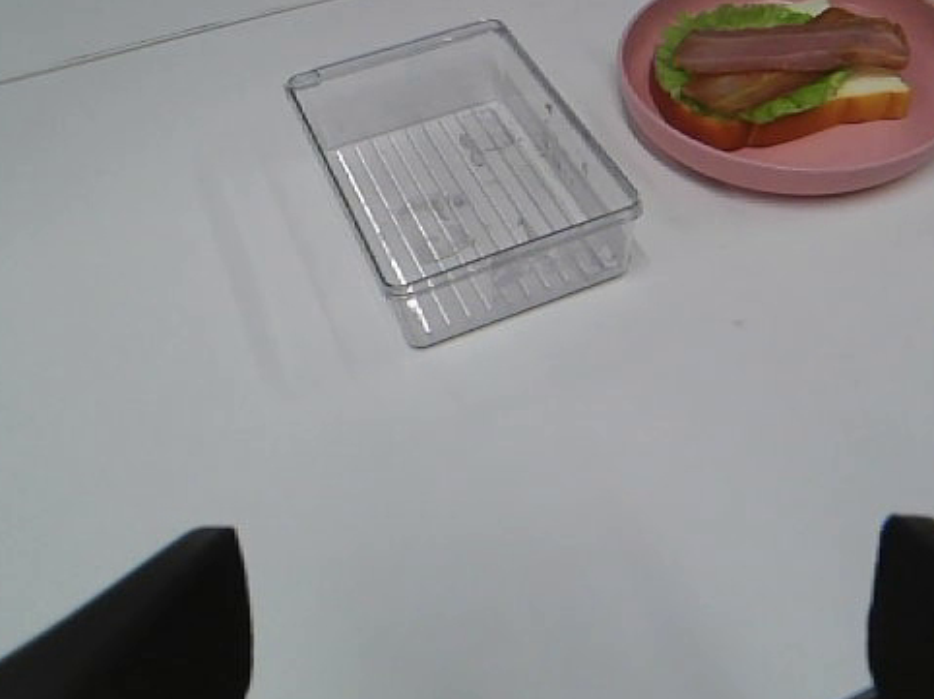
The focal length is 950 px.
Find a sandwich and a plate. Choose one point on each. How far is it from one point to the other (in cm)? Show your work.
Sandwich: at (764, 74), depth ~ 54.6 cm
Plate: at (845, 157), depth ~ 54.8 cm
Offset in the image plane ~ 6.6 cm
Depth offset = 54.8 - 54.6 = 0.2 cm
Distance = sqrt(offset in the image plane**2 + depth offset**2) = sqrt(6.6**2 + 0.2**2) = 6.6 cm
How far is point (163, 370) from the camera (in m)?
0.468
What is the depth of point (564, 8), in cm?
66.9
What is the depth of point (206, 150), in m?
0.581
